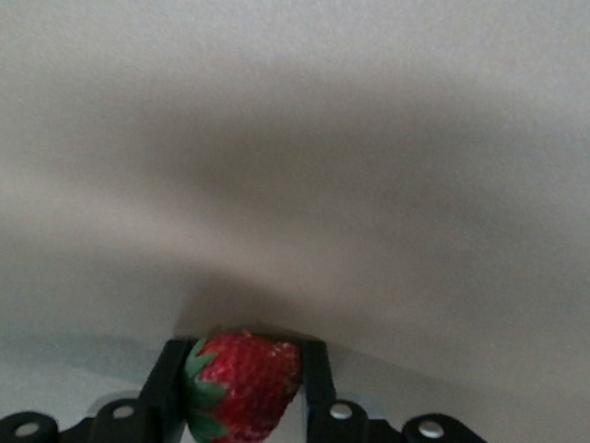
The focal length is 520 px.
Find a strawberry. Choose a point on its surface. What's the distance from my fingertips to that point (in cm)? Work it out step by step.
Where the fingertips would meet: at (244, 371), depth ≈ 16.4 cm
Strawberry: at (241, 375), depth ≈ 13.3 cm
Ahead = object depth - fingertip depth = 13.3 - 16.4 = -3.1 cm
Right of the fingertips ≈ 0.1 cm
Down from the fingertips ≈ -1.1 cm
Straight-line distance = √(ahead² + right² + down²) = √((-3.1)² + 0.1² + (-1.1)²) = 3.3 cm
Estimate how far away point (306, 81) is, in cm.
13.3
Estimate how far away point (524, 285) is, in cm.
14.6
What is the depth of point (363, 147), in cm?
13.7
